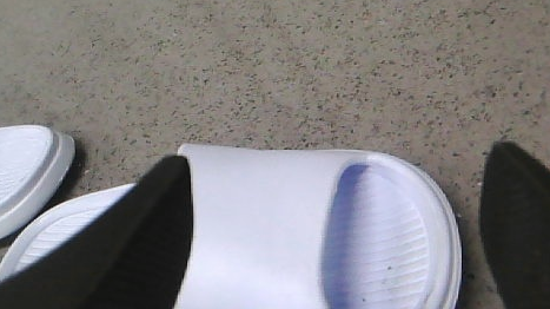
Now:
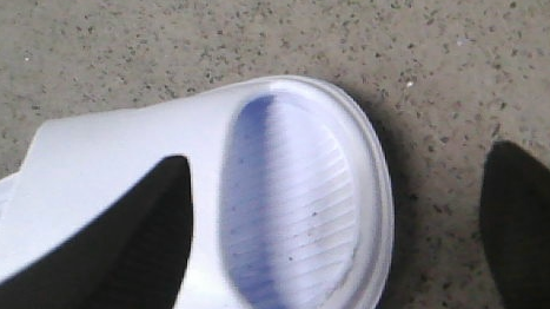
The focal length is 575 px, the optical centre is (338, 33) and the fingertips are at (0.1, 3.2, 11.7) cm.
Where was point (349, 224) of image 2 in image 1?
[420, 279]
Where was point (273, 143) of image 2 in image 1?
[360, 205]
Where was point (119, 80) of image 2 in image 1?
[225, 128]
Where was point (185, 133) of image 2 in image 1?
[300, 177]
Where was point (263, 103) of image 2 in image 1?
[357, 170]
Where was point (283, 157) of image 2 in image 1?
[367, 218]
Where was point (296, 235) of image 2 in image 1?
[371, 282]
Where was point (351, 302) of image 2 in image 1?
out of view
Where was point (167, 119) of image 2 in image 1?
[286, 165]
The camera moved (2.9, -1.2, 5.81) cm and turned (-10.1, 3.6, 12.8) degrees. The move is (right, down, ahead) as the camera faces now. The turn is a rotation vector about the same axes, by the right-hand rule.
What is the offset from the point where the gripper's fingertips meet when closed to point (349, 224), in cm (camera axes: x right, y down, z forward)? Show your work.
Same point in image 1: (420, 279)
Lens distortion: small
With the camera's turn undone = (420, 279) rotated by (10.1, -3.6, -12.8) degrees = (418, 147)
Shift in y = 147 - 224 = -77 px
Pixels from centre = 147 - 33 = 114 px
Depth = (focal length · move down - pixels from centre · move ahead) / shift = (575 · (-1.2) - 114 · 5.81) / (-77) = (-690 - 662.34) / (-77) = -1352.34 / (-77) = 17.6 cm
Right of the camera = (x - centre x) · depth / focal length = (349 - 338) · 17.6 / 575 = 0.3 cm
Down from the camera = (y - centre y) · depth / focal length = (224 - 33) · 17.6 / 575 = 5.8 cm
From the fingertips = (right, down, depth) - fingertips = (0.3, 5.8, 17.6) - (0.1, 3.2, 11.7) = (0.2, 2.6, 5.9) cm
Between the fingers? no
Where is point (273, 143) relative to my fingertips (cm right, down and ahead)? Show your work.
Same point in image 1: (360, 205)
Lens distortion: small
With the camera's turn undone = (360, 205) rotated by (10.1, -3.6, -12.8) degrees = (349, 95)
Shift in x = 349 - 273 = 76 px
Pixels from centre = 349 - 338 = 11 px
Depth = (focal length · move right - pixels from centre · move ahead) / shift = (575 · 2.9 - 11 · 5.81) / 76 = (1667.5 - 63.91) / 76 = 1603.59 / 76 = 21.1 cm
Right of the camera = (x - centre x) · depth / focal length = (273 - 338) · 21.1 / 575 = -2.4 cm
Down from the camera = (y - centre y) · depth / focal length = (143 - 33) · 21.1 / 575 = 4.0 cm
From the fingertips = (right, down, depth) - fingertips = (-2.4, 4.0, 21.1) - (0.1, 3.2, 11.7) = (-2.5, 0.8, 9.4) cm
Between the fingers? no
